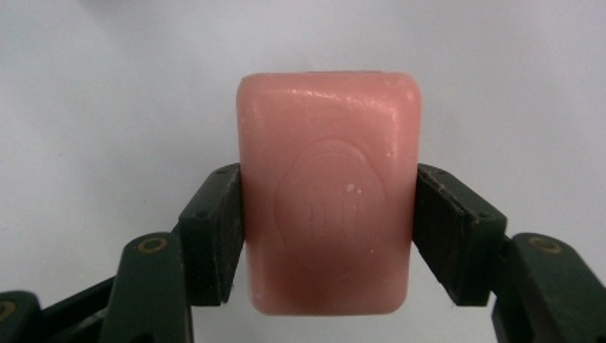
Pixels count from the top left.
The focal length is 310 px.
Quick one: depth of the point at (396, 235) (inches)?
3.4 inches
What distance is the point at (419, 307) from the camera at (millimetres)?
166 millimetres
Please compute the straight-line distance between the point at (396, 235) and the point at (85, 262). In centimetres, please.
14.3 centimetres
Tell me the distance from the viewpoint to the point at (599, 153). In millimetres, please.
164 millimetres
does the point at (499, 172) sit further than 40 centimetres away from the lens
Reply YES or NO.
NO
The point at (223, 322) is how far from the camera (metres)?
0.156 metres
